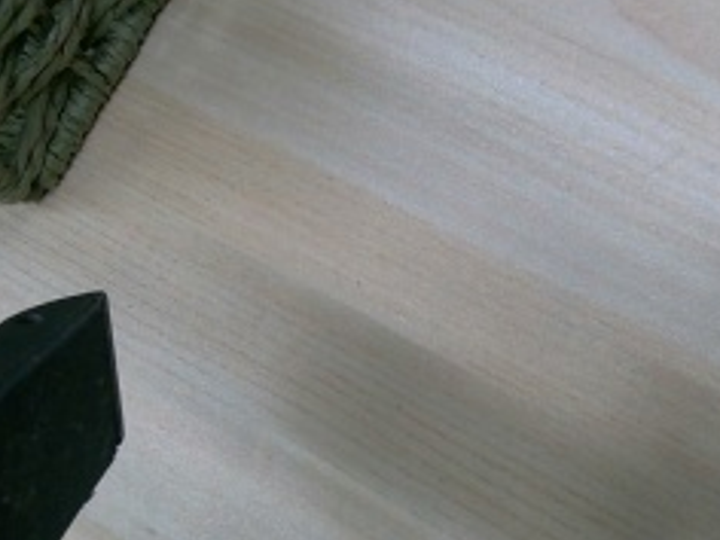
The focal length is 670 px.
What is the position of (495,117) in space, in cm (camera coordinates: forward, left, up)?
(12.8, -2.6, 3.0)

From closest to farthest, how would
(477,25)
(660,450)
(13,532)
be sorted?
(13,532)
(660,450)
(477,25)

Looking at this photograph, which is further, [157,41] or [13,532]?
[157,41]

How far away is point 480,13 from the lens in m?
0.132

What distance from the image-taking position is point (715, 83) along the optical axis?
0.396 feet

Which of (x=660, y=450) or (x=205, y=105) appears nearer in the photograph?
(x=660, y=450)

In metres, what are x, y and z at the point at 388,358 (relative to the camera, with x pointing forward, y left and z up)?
(0.124, -0.006, -0.017)

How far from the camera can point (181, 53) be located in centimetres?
14.4

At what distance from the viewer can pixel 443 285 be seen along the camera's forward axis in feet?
0.407

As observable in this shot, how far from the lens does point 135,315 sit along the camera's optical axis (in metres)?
0.135

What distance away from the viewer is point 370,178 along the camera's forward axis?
0.131 metres

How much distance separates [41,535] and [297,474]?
0.182ft

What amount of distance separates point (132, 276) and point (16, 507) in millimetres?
73

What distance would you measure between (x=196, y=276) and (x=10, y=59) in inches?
2.00

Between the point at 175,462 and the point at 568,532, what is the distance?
0.074m

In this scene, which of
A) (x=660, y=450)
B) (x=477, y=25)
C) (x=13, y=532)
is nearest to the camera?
(x=13, y=532)

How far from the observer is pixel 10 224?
5.70 inches

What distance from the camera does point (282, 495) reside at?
0.404 feet

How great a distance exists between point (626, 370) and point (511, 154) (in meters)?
0.045

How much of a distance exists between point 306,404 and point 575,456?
0.049 metres

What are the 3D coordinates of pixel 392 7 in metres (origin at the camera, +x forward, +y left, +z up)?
(0.136, -0.007, 0.054)

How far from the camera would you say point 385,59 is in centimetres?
13.4

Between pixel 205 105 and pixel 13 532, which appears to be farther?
pixel 205 105
